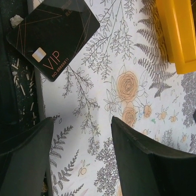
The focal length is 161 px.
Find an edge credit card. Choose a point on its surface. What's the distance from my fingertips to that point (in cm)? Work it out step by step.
Where the fingertips would meet: at (81, 120), depth ≈ 14.9 cm
Edge credit card: at (53, 38), depth ≈ 14.7 cm
Ahead = object depth − fingertip depth = 14.7 − 14.9 = -0.2 cm
Right of the fingertips ≈ -2.6 cm
Down from the fingertips ≈ -7.5 cm
Total distance = √(ahead² + right² + down²) = √((-0.2)² + (-2.6)² + (-7.5)²) = 7.9 cm
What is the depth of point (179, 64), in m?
0.22
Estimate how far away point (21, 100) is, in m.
0.15
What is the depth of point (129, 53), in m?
0.20
